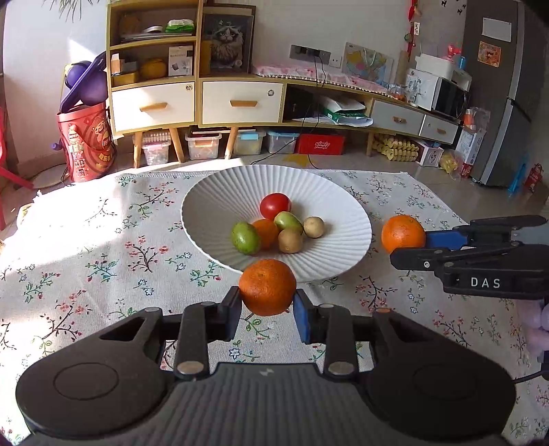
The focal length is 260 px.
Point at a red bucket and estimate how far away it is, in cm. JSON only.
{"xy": [86, 140], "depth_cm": 87.0}
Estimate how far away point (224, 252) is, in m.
0.233
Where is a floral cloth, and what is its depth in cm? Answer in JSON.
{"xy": [98, 251], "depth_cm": 24.8}
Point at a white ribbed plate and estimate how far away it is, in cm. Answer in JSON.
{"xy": [227, 197], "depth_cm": 31.5}
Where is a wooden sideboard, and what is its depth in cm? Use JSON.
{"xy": [243, 100], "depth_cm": 101.8}
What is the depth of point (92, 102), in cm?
82.7
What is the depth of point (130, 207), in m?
0.313
